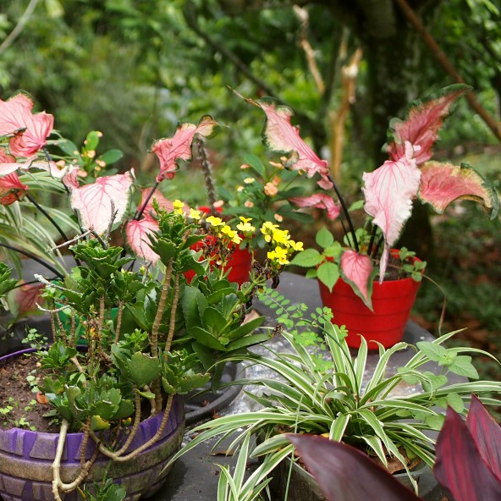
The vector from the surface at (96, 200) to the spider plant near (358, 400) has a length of 1.5 feet.
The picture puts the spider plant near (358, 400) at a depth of 5.5 feet.
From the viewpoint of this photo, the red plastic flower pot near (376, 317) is 6.7 feet away.
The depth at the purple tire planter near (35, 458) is 5.2 feet.
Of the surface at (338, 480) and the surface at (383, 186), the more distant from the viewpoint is the surface at (383, 186).
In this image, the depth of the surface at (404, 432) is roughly 5.5 feet.
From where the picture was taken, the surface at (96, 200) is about 5.6 feet away.
